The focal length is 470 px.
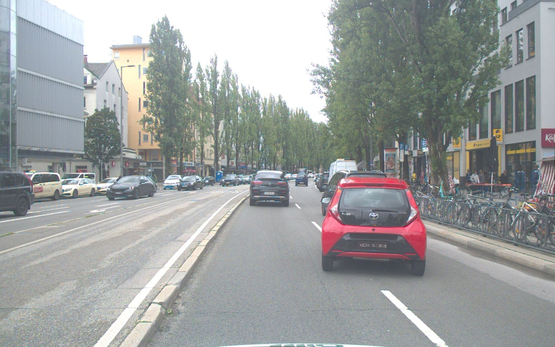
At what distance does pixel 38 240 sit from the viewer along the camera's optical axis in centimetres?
1021

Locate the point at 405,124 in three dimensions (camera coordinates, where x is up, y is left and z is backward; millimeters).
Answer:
(2996, -8369, -31638)

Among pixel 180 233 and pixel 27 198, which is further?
pixel 27 198

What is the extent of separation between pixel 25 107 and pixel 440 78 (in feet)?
144

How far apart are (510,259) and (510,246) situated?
68 cm

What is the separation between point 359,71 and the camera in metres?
30.8

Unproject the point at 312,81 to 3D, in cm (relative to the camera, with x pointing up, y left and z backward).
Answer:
(561, -198, -3078)

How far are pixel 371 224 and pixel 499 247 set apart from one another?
12.5 ft

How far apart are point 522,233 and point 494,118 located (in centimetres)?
3197

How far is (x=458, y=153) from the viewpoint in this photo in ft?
148

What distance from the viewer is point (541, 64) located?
103 ft

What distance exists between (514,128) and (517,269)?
3058cm

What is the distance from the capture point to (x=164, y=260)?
755cm

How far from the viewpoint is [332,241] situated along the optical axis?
7.02 meters

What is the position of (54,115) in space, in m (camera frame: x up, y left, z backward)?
(6.15, 26.54, -54.37)

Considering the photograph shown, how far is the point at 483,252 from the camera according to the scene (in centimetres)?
974

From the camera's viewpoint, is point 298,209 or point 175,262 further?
point 298,209

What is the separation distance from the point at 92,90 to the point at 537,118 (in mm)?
63120

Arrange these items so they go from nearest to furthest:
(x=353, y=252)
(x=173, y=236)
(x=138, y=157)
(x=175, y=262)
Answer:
(x=353, y=252) → (x=175, y=262) → (x=173, y=236) → (x=138, y=157)

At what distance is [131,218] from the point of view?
14.7 meters

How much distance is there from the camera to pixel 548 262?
7737mm

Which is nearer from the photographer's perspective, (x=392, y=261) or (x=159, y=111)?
(x=392, y=261)

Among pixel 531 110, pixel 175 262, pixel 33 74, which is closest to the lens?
pixel 175 262
